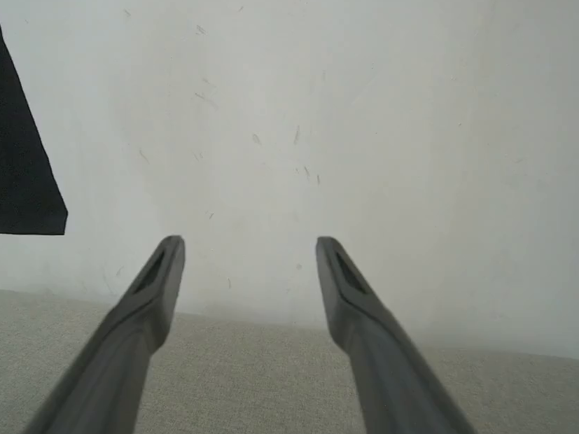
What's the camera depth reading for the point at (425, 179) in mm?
About 488 mm from the camera.

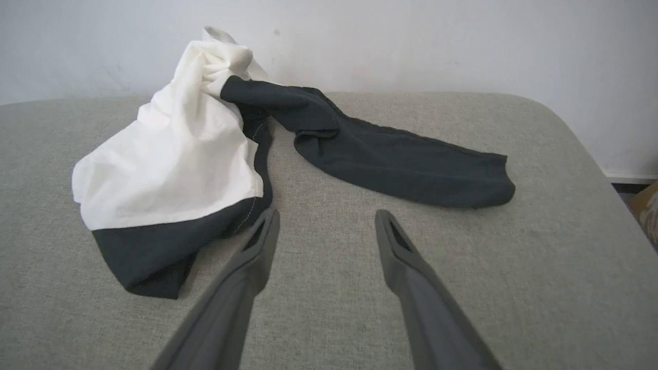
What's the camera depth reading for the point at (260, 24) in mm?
About 411 mm from the camera.

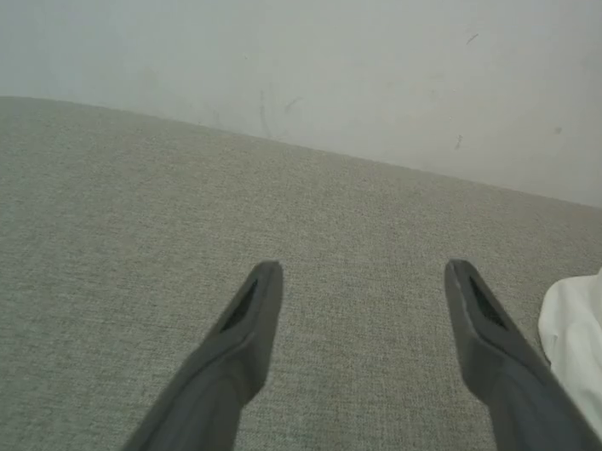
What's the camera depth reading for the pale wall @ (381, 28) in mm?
About 471 mm from the camera.

